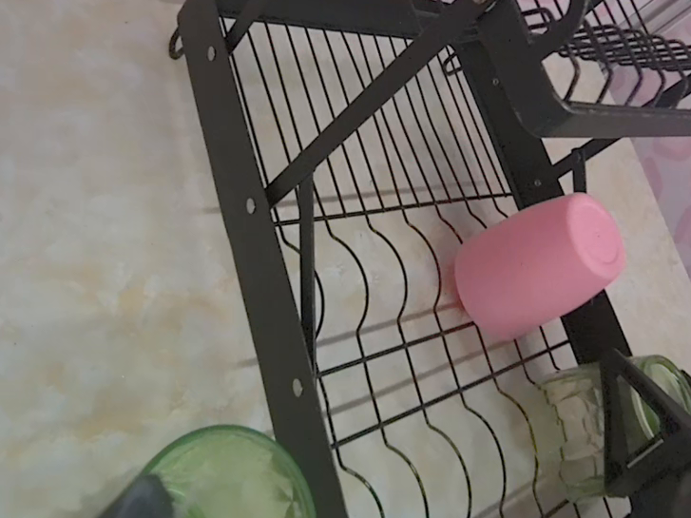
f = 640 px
Need the farther of pixel (349, 330) and the dish rack seen at (268, 270) from the camera. Answer: pixel (349, 330)
From the camera's point of view, is pixel (453, 185) or pixel (550, 101) farther away? Answer: pixel (453, 185)
Relative to pixel (309, 445), how far back does pixel (603, 307) sit in cm? Roughly is fine. Answer: roughly 16 cm
